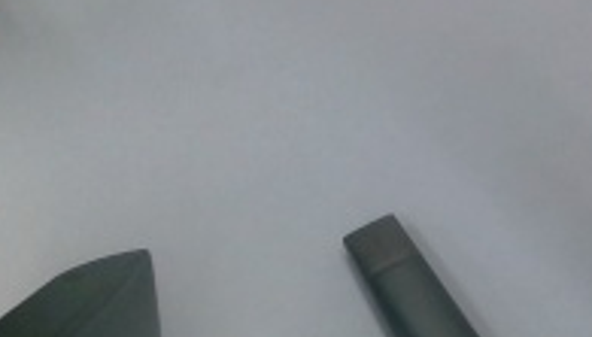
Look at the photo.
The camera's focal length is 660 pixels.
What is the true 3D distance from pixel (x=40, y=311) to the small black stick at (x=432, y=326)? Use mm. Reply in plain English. The vector from pixel (x=40, y=311) to the small black stick at (x=432, y=326) has a length of 97mm.
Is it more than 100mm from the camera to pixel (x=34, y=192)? Yep
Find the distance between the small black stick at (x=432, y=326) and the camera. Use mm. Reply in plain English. By my estimate, the small black stick at (x=432, y=326) is 152mm from the camera.
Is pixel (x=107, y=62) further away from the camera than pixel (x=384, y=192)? Yep
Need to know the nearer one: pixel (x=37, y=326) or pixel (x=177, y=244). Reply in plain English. Depth-wise, of pixel (x=37, y=326) and pixel (x=177, y=244), the nearer is pixel (x=37, y=326).
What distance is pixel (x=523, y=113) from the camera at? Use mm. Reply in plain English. The camera sees pixel (x=523, y=113) at a depth of 196mm.
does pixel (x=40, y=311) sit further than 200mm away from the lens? Nope
